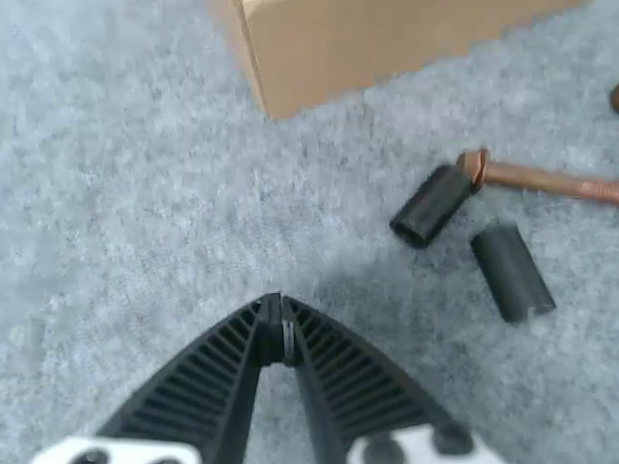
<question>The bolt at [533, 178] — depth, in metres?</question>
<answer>0.182 m</answer>
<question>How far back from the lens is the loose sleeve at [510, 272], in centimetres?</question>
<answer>16.0 cm</answer>
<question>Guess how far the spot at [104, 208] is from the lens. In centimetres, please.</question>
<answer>20.1 cm</answer>
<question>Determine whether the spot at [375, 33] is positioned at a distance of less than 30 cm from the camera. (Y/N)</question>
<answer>Y</answer>
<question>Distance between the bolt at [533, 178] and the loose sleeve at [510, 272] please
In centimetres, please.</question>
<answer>4.6 cm</answer>
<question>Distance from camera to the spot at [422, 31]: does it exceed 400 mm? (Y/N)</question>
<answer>N</answer>
